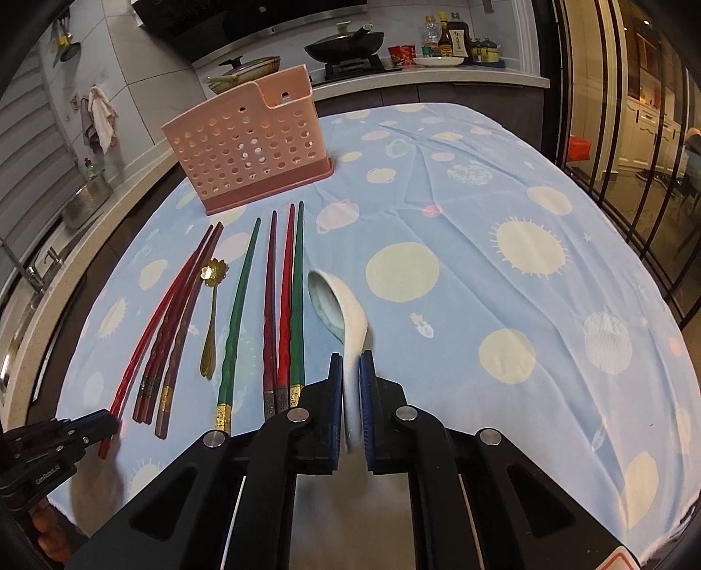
[request] Tell me the distance between the camera and point [403, 315]. (in centimetres)
[reply] 16.5
[request] Which one is closer to the lens, point [532, 171] or the kitchen counter at pixel [438, 76], in this image?
[reply] point [532, 171]
[request] Which one is deeper in the image, point [281, 328] or point [480, 498]?
[reply] point [281, 328]
[request] Depth estimate for point [197, 408], please. (in centimetres)
[reply] 14.9
[request] Depth reading at point [383, 318] in centimetres?
[reply] 16.7
[request] How far does point [388, 272] lie from the point of view of this shot in centimetres?
[reply] 19.0
[request] Compute the norm of the vector from point [532, 171] to the kitchen counter at pixel [438, 76]. (in centimetres)
[reply] 65.5
